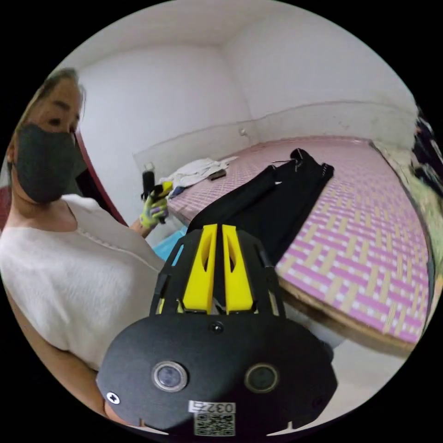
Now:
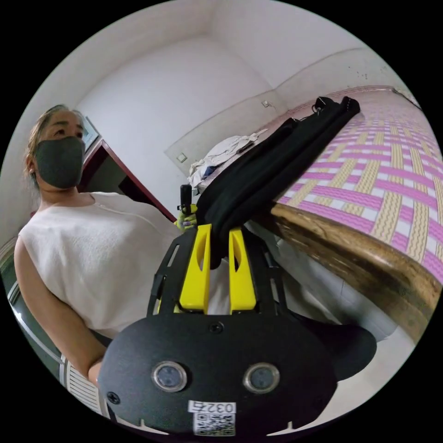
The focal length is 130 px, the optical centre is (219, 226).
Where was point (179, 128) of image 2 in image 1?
[155, 135]
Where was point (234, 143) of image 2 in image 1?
[206, 167]
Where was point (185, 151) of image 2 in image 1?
[154, 161]
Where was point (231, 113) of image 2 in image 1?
[208, 134]
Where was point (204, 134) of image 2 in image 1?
[176, 148]
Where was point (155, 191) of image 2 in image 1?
[114, 196]
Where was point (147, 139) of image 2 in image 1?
[120, 138]
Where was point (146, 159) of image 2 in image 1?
[112, 160]
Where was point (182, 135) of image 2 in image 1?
[155, 143]
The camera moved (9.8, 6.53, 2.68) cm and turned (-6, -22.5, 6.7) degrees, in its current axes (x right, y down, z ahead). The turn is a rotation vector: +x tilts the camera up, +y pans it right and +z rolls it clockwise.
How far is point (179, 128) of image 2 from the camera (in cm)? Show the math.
Same point in image 1: (155, 135)
Lens distortion: too large to triangulate
Depth ≈ 120.3 cm
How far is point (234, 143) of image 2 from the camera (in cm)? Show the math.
Same point in image 1: (206, 167)
Lens distortion: too large to triangulate
Depth ≈ 97.9 cm
